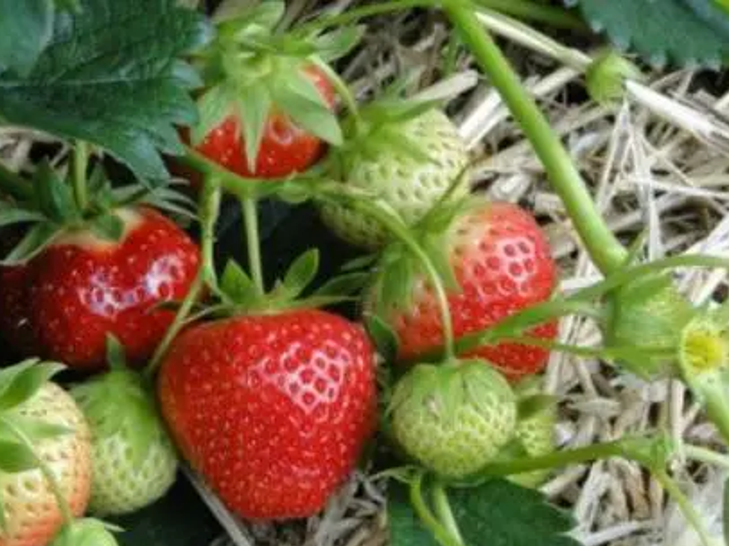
How wide is the ripe red strawberry at 272,406 where the fingers would close on it?
Roughly 4.0 cm.
Distance of the strawberry stem at 203,268 from the lens?
Roughly 55.4 cm.
